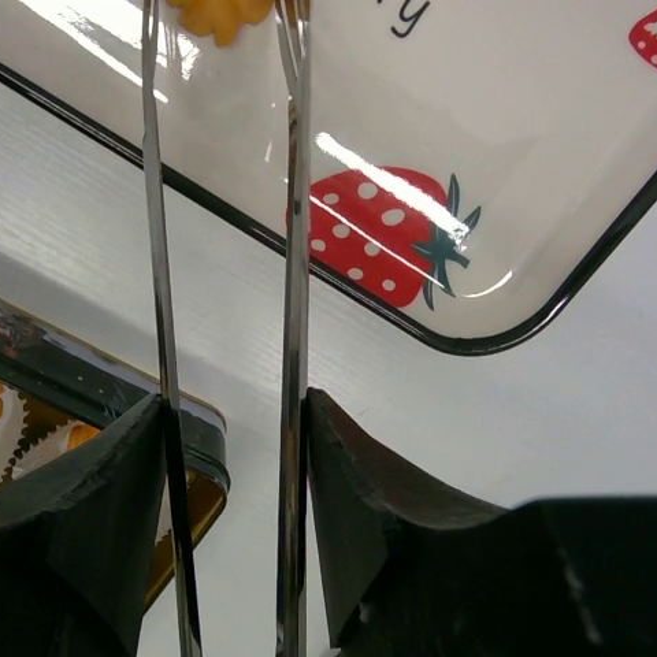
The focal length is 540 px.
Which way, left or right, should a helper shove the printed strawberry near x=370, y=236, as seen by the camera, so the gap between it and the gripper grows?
right
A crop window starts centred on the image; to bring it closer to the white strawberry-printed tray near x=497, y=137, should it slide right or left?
right
